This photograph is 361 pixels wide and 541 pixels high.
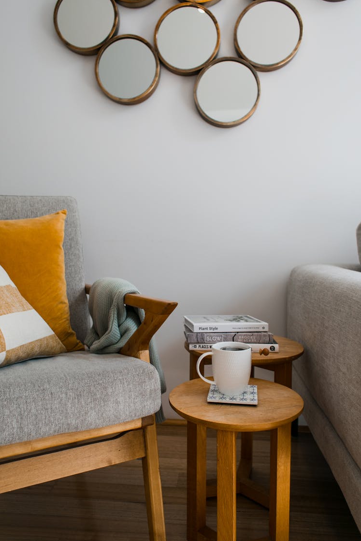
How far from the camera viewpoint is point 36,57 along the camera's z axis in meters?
1.57

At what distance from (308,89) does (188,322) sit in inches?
38.0

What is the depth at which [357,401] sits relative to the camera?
763mm

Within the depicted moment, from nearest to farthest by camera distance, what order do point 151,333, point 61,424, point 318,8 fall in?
point 61,424
point 151,333
point 318,8

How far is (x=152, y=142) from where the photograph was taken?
1.56m

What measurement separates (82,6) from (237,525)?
172cm

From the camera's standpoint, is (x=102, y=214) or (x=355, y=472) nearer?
(x=355, y=472)

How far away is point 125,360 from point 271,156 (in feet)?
3.18

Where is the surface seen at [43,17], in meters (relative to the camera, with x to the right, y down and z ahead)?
(-0.51, -0.94, 1.55)

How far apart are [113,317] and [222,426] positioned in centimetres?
42

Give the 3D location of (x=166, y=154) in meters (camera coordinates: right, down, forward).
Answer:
(-0.05, -0.43, 1.56)

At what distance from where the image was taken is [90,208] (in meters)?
1.59

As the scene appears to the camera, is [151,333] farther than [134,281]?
No

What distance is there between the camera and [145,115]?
5.08 feet

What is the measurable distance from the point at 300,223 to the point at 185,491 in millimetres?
970

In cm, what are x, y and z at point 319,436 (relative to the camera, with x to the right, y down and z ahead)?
(35, 42, 106)

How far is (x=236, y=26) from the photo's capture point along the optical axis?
4.85ft

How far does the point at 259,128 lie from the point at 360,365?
1033 millimetres

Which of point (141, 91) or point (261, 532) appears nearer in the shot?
point (261, 532)

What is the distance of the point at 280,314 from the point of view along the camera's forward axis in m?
1.57

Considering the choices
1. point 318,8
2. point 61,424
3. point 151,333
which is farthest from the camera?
point 318,8

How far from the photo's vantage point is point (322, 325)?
1.02 metres

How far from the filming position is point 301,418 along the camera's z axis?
155 cm
